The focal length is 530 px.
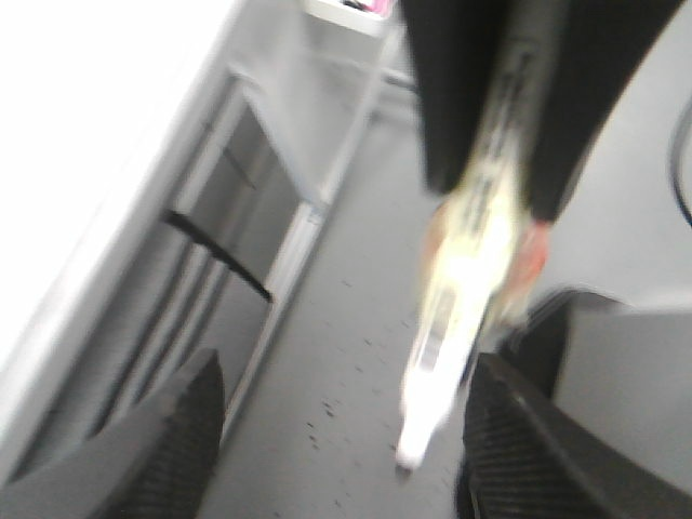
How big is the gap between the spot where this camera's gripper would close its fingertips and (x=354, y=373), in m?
0.970

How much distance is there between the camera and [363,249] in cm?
114.7

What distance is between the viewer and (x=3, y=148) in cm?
26.8

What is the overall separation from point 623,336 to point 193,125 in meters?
0.602

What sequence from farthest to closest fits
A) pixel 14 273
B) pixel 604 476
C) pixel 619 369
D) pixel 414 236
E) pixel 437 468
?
pixel 414 236
pixel 437 468
pixel 619 369
pixel 14 273
pixel 604 476

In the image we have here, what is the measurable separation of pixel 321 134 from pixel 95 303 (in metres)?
0.398

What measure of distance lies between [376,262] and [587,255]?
0.424 m

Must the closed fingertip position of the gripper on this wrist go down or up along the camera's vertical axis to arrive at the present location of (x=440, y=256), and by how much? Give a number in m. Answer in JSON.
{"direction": "up", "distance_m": 0.029}

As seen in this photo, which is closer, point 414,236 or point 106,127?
point 106,127

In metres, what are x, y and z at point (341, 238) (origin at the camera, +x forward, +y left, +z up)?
(1.164, 0.012, -0.001)

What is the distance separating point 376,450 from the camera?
1005 mm

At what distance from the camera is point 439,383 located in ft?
0.398

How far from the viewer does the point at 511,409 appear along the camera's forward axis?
3.61 inches

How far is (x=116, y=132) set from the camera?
1.000ft

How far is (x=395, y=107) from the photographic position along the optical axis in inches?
49.63

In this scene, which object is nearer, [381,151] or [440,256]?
[440,256]

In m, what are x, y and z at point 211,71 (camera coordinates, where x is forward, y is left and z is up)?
(0.347, 0.087, 0.107)

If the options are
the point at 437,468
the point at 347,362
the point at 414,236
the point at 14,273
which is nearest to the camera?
the point at 14,273

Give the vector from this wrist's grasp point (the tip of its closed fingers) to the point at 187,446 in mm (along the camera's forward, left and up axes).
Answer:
(-25, 27, -2)

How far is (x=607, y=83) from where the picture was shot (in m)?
0.087

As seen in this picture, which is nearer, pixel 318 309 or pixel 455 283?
pixel 455 283

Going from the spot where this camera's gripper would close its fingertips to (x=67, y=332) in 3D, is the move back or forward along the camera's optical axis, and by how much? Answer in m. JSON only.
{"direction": "forward", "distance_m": 0.183}

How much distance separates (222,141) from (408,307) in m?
0.718

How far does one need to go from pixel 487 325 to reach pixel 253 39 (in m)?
0.376

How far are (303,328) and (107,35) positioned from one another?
86.2 cm

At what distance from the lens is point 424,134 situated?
108 millimetres

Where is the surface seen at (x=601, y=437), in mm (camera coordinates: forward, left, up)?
(664, -315, -246)
